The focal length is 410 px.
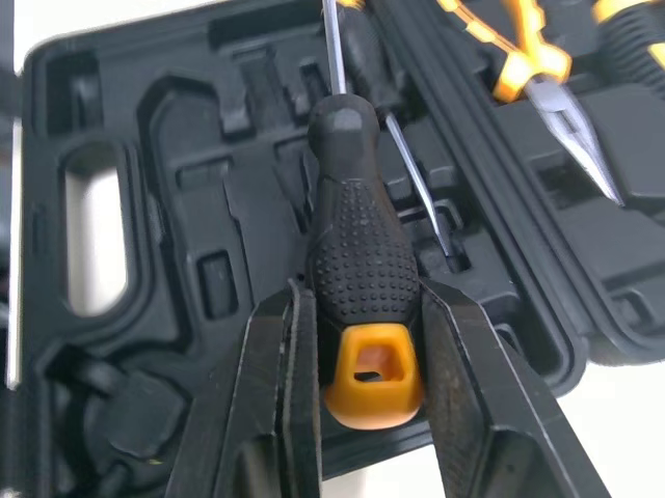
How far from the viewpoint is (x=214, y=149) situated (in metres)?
0.201

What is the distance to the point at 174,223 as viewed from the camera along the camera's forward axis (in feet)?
0.602

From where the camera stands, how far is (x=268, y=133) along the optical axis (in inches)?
7.93

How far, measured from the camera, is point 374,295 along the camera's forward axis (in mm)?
86

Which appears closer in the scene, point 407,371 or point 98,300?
point 407,371

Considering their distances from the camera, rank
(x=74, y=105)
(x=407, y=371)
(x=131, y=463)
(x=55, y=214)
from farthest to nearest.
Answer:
1. (x=74, y=105)
2. (x=55, y=214)
3. (x=131, y=463)
4. (x=407, y=371)

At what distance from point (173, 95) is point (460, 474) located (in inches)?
8.51

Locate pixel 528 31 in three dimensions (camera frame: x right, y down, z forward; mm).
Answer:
(97, -108, 199)

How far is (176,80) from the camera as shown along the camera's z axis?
211 millimetres

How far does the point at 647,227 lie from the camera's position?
161 millimetres

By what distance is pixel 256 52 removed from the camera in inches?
8.90

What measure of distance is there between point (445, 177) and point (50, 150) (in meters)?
0.179

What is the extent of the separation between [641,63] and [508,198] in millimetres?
105

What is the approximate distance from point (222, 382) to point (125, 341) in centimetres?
10.9

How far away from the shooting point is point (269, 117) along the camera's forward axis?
20.5 cm

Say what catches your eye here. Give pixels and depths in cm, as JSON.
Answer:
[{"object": "black screwdriver", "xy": [353, 238], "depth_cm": 9.3}]

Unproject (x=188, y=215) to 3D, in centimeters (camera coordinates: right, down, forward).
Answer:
(-6.6, -1.6, 18.6)

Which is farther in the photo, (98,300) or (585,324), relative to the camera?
(98,300)
